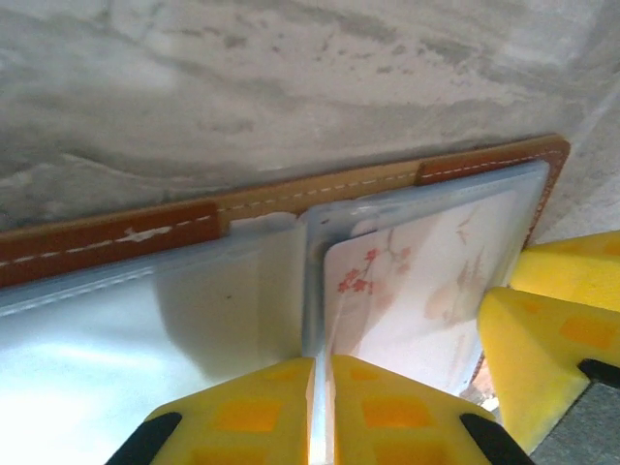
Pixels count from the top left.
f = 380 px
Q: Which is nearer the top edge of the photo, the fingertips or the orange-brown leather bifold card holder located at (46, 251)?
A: the orange-brown leather bifold card holder located at (46, 251)
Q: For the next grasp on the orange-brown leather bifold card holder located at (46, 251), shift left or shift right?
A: left
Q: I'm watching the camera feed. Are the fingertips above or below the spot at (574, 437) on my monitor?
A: above
